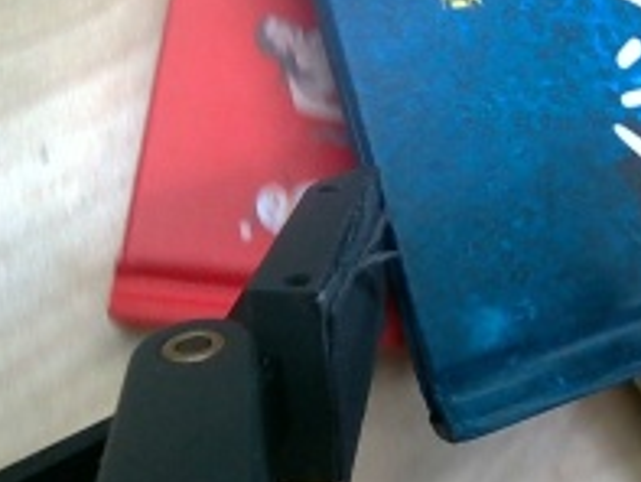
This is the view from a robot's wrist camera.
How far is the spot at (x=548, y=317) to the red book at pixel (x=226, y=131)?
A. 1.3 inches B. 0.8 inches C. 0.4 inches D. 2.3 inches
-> D.
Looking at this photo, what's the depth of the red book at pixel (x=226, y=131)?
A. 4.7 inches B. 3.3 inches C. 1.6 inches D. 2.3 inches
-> A.
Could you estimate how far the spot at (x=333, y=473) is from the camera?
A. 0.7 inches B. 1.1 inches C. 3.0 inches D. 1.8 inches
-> C.
